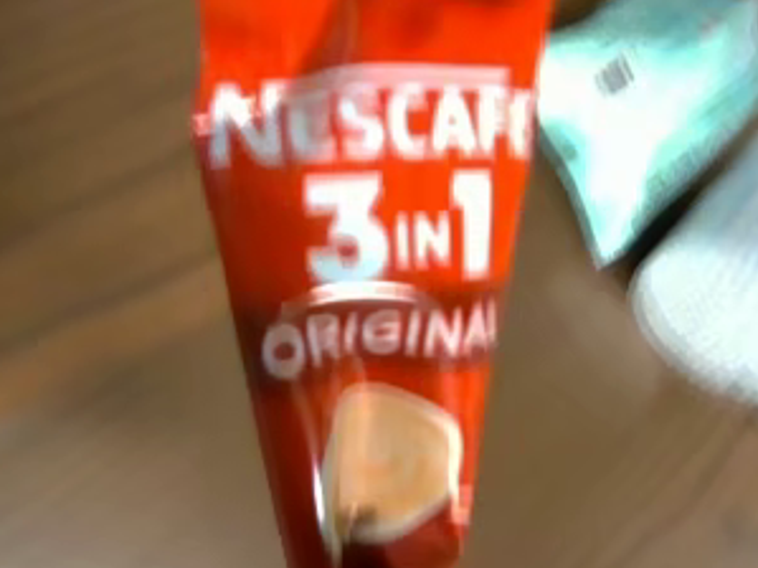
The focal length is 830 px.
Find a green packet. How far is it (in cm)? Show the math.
Pixel: (662, 72)
Edge pixels: (602, 6), (716, 154)
Apparent span = √((716 − 602)² + (154 − 6)²) = 187 px
Actual span ≈ 7.3 cm
Depth = focal length × actual span / apparent span = 830 × 7.3 / 187 = 32.4 cm
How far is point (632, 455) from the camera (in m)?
0.334
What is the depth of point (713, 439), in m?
0.360
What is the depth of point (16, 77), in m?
0.221
